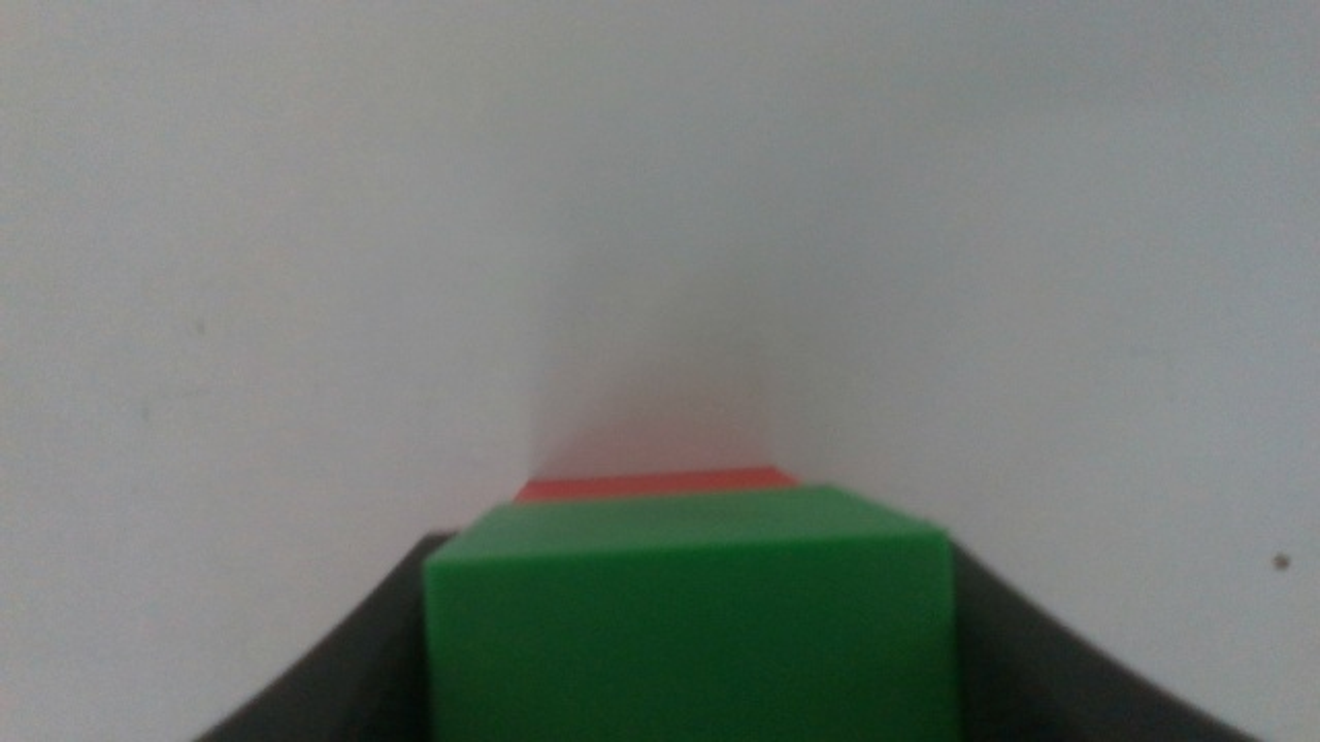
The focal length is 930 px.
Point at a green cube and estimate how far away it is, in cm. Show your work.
Pixel: (685, 617)
Endpoints: (427, 614), (951, 614)
Size in the image = 951 - 427 = 524 px
Real size: about 5.4 cm
Distance = focal length * real size / size in the image = 930 * 5.4 / 524 = 9.6 cm
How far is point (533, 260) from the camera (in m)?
0.180
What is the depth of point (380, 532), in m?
0.180
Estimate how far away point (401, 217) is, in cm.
17.8
